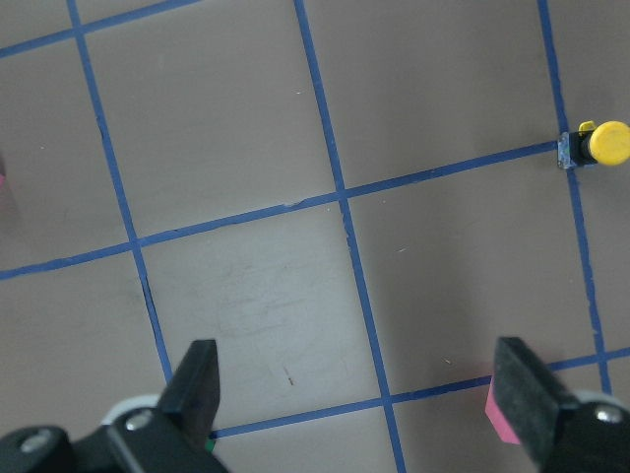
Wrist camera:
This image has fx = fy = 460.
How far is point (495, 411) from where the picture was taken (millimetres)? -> approx. 479 mm
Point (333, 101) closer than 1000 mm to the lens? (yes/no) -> yes
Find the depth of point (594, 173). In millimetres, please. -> approx. 476 mm
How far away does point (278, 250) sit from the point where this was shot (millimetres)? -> approx. 503 mm
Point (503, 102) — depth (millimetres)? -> approx. 473 mm
